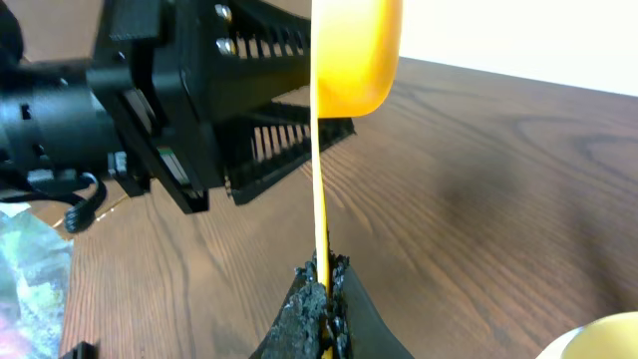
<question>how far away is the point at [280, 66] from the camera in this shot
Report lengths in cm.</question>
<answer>12.2 cm</answer>
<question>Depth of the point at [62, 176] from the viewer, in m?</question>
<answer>0.132 m</answer>
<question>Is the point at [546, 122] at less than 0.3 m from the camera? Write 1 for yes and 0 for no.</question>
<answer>0</answer>
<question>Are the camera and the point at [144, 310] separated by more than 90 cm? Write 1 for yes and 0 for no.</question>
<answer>0</answer>
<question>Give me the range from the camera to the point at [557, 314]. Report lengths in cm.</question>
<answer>26.5 cm</answer>
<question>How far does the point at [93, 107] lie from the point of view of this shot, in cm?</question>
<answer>12.3 cm</answer>
